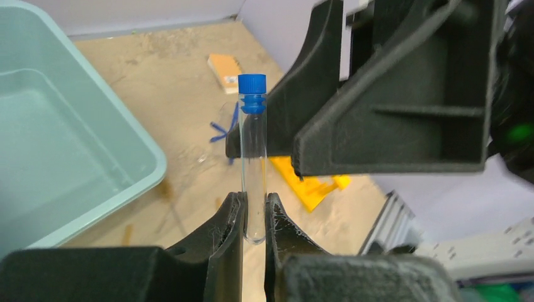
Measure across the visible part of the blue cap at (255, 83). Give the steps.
Real span ≈ 1.2 cm
Opposite edges: (238, 83), (266, 83)
Span in the image = 266 - 238 = 28 px
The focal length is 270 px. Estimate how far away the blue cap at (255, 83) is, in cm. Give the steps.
Depth = focal length × real span / span in the image = 270 × 1.2 / 28 = 11.6 cm
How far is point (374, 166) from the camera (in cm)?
9.8
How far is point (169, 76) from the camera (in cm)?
58.7
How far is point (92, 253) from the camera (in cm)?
3.3
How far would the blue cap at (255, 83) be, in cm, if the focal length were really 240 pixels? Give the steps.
Depth = focal length × real span / span in the image = 240 × 1.2 / 28 = 10.3 cm
